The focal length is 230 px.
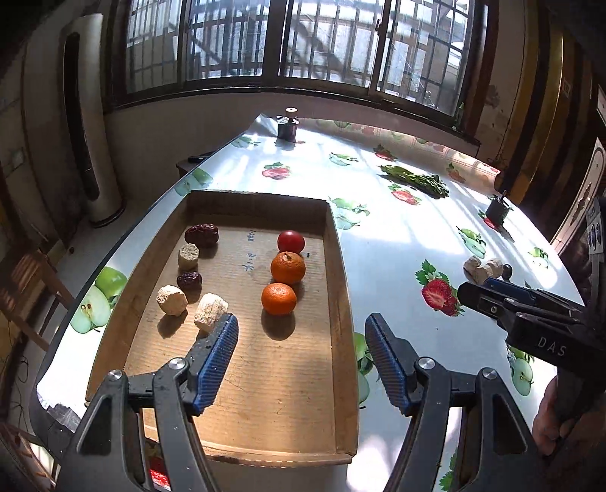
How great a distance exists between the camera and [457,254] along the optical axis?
1.062ft

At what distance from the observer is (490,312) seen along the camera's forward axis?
0.11 metres

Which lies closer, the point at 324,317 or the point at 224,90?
the point at 324,317

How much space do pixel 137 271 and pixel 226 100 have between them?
1330 millimetres

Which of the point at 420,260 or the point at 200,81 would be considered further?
the point at 200,81

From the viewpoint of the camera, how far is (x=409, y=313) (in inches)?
9.32

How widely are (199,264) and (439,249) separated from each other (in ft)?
1.13

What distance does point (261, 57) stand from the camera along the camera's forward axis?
1026 mm

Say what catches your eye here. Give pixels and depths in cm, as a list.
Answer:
- cardboard tray (342, 302): 20.4 cm

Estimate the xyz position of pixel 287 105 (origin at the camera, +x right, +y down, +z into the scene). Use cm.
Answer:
(-8.3, -84.2, 111.9)

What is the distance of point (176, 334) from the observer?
18.6 centimetres

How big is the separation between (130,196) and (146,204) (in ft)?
0.80

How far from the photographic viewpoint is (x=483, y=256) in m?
0.33

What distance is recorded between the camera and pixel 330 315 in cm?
22.3

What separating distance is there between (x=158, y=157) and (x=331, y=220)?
166.2 cm

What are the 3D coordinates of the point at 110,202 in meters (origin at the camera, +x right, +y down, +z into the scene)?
(-1.496, -0.410, 1.332)

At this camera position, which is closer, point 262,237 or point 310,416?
point 310,416

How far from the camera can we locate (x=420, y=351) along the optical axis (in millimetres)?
201
